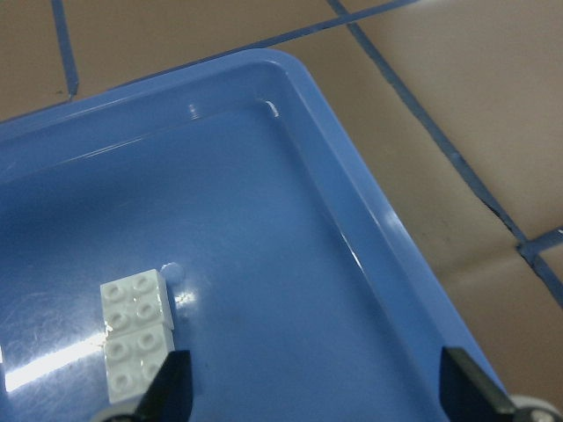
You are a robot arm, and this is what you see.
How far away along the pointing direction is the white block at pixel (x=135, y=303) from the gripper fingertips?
0.065m
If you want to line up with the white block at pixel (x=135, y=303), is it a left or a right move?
left
